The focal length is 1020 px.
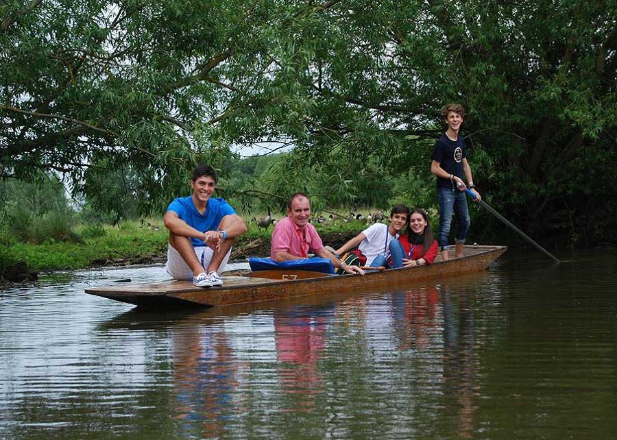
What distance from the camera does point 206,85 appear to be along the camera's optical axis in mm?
13625

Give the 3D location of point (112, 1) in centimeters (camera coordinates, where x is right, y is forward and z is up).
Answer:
(-236, 1227, 264)

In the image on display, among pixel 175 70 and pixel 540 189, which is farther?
pixel 540 189

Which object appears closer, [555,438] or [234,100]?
[555,438]

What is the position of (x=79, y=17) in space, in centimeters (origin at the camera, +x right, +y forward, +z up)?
(-270, 1202, 239)

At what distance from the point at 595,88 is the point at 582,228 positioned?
130 inches

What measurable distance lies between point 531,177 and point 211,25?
312 inches

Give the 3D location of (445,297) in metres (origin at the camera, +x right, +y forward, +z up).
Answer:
(1.28, 9.48, -0.73)

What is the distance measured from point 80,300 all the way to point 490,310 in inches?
164

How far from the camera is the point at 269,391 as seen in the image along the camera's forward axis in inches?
191

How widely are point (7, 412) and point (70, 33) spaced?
327 inches

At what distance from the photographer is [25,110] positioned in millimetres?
12375

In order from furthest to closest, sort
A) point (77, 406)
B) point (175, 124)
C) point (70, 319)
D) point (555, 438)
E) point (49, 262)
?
point (49, 262)
point (175, 124)
point (70, 319)
point (77, 406)
point (555, 438)

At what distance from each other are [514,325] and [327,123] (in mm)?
10909

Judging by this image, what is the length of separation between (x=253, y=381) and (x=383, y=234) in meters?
5.84

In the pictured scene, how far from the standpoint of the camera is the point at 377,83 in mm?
17719

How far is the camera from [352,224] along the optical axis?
23859 mm

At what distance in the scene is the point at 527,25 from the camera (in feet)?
54.9

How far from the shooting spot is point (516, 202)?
18.1m

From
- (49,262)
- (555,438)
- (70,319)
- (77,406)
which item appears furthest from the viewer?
(49,262)

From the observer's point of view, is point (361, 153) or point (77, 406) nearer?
point (77, 406)

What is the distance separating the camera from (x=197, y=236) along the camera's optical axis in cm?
874

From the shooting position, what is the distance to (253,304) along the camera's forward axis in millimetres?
9078
